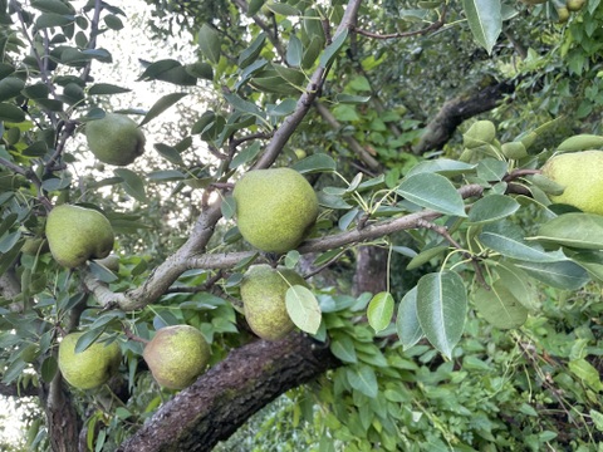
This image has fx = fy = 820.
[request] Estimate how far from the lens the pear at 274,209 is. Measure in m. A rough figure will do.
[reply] Its depth is about 0.71 metres.
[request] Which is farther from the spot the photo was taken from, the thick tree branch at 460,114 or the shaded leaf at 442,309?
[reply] The thick tree branch is deeper.
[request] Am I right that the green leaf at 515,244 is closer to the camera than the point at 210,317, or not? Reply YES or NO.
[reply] YES.
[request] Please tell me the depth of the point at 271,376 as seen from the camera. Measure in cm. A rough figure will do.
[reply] 136 centimetres.
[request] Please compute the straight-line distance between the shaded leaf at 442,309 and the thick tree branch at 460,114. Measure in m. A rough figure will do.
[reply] ~1.57 metres
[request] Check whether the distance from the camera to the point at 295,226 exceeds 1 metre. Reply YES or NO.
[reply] NO.
